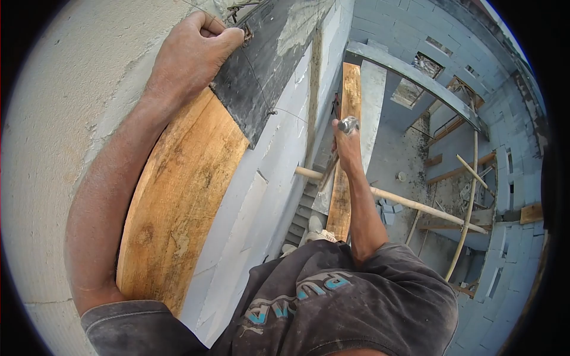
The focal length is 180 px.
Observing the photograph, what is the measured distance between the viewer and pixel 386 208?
2.776 meters

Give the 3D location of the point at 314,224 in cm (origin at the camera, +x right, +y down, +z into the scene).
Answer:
(26.5, 27.3, 128.3)

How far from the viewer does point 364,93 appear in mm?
1456

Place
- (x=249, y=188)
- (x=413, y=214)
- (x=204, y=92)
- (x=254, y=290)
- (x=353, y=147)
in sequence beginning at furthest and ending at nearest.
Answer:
1. (x=413, y=214)
2. (x=249, y=188)
3. (x=353, y=147)
4. (x=254, y=290)
5. (x=204, y=92)

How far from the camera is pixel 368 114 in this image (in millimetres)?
1359

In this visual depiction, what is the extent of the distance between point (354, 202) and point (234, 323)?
1.146ft

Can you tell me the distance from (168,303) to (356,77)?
1.871 m

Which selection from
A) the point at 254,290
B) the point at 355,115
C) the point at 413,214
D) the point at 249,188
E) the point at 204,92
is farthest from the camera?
the point at 413,214

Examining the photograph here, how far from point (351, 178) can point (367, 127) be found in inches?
47.59

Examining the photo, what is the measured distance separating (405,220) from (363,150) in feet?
8.077

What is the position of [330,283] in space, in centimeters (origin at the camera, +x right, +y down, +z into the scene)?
(7.8, 14.3, 23.3)

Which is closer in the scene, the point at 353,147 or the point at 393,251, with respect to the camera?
the point at 393,251

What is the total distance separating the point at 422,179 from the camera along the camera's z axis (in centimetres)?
287.7

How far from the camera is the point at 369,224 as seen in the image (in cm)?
36.3

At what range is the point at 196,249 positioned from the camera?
0.279 metres

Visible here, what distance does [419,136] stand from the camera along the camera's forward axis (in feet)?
9.867

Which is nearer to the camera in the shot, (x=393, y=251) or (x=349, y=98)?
(x=393, y=251)

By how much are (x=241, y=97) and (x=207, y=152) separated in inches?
3.86

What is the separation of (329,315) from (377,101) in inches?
69.00

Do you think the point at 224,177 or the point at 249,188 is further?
the point at 249,188

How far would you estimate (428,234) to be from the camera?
302.3cm

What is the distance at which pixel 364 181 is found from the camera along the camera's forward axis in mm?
387

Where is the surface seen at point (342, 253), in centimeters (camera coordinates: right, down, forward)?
(17.6, 18.4, 45.2)
